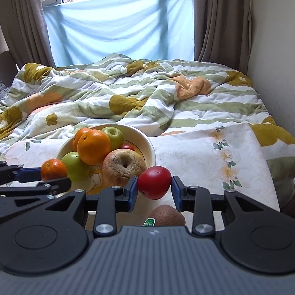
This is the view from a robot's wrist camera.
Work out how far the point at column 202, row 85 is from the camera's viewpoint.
Approx. 78.6cm
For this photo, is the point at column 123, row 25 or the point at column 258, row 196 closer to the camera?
The point at column 258, row 196
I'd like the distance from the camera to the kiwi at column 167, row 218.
Approx. 20.4cm
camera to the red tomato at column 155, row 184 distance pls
Approx. 12.9cm
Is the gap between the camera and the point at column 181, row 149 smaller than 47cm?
Yep
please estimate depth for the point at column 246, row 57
Approx. 97.9cm
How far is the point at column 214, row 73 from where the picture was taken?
Approx. 91.5cm
